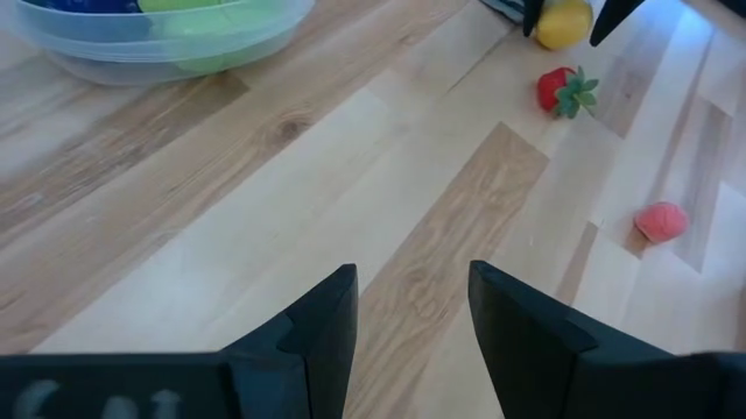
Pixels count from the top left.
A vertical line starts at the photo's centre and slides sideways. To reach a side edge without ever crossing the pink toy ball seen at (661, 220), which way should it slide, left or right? left
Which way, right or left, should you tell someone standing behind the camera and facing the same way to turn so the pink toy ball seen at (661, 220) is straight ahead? right
